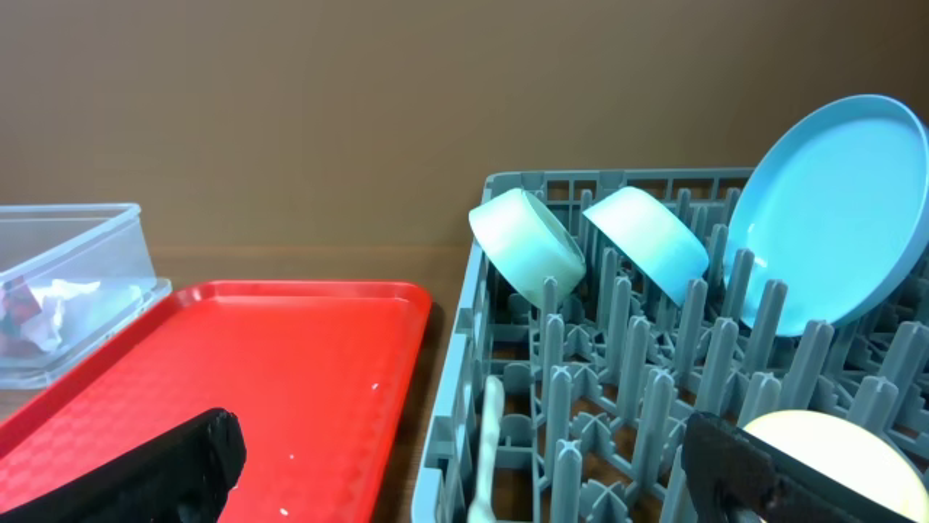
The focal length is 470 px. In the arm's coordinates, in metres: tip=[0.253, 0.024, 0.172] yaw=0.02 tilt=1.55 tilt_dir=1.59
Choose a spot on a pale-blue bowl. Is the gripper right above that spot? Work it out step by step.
Pale-blue bowl: at (648, 238)
Spot straight below the gripper: below the picture
Error right in the picture ≈ 0.142 m
Error up in the picture ≈ 0.270 m
Picture right, in the arm's axes = (cos(yaw), sin(yaw)) = (cos(0.02), sin(0.02)) = (1.000, 0.020)
Picture up, in the arm's axes = (-sin(yaw), cos(yaw)) = (-0.020, 1.000)
Move = error right × picture right + error up × picture up = 0.142 × (1.000, 0.020) + 0.270 × (-0.020, 1.000) = (0.137, 0.273) m
Target = tip + move = (0.253, 0.024) + (0.137, 0.273) = (0.390, 0.297) m
Length of the move = √(0.137² + 0.273²) = 0.305 m
Lined up (within 0.02 m)? 0.305 ≥ 0.02, so no
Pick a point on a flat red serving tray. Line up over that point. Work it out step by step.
Flat red serving tray: at (276, 362)
Spot straight below the gripper: below the picture
Error right in the picture ≈ -0.175 m
Error up in the picture ≈ 0.271 m
Picture right, in the arm's axes = (cos(yaw), sin(yaw)) = (cos(0.02), sin(0.02)) = (1.000, 0.020)
Picture up, in the arm's axes = (-sin(yaw), cos(yaw)) = (-0.020, 1.000)
Move = error right × picture right + error up × picture up = -0.175 × (1.000, 0.020) + 0.271 × (-0.020, 1.000) = (-0.180, 0.268) m
Target = tip + move = (0.253, 0.024) + (-0.180, 0.268) = (0.073, 0.292) m
Length of the move = √((-0.180)² + 0.268²) = 0.323 m
Lined up already (within 0.02 m)? 0.323 ≥ 0.02, so no
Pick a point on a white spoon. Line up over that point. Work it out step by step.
White spoon: at (491, 435)
Spot straight below the gripper: below the picture
Error right in the picture ≈ 0.012 m
Error up in the picture ≈ 0.152 m
Picture right, in the arm's axes = (cos(yaw), sin(yaw)) = (cos(0.02), sin(0.02)) = (1.000, 0.020)
Picture up, in the arm's axes = (-sin(yaw), cos(yaw)) = (-0.020, 1.000)
Move = error right × picture right + error up × picture up = 0.012 × (1.000, 0.020) + 0.152 × (-0.020, 1.000) = (0.009, 0.152) m
Target = tip + move = (0.253, 0.024) + (0.009, 0.152) = (0.262, 0.176) m
Length of the move = √(0.009² + 0.152²) = 0.152 m
Lined up already (within 0.02 m)? 0.152 ≥ 0.02, so no
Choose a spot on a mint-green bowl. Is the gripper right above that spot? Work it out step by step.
Mint-green bowl: at (526, 243)
Spot straight below the gripper: below the picture
Error right in the picture ≈ 0.047 m
Error up in the picture ≈ 0.271 m
Picture right, in the arm's axes = (cos(yaw), sin(yaw)) = (cos(0.02), sin(0.02)) = (1.000, 0.020)
Picture up, in the arm's axes = (-sin(yaw), cos(yaw)) = (-0.020, 1.000)
Move = error right × picture right + error up × picture up = 0.047 × (1.000, 0.020) + 0.271 × (-0.020, 1.000) = (0.042, 0.272) m
Target = tip + move = (0.253, 0.024) + (0.042, 0.272) = (0.295, 0.296) m
Length of the move = √(0.042² + 0.272²) = 0.275 m
Lined up (within 0.02 m)? 0.275 ≥ 0.02, so no
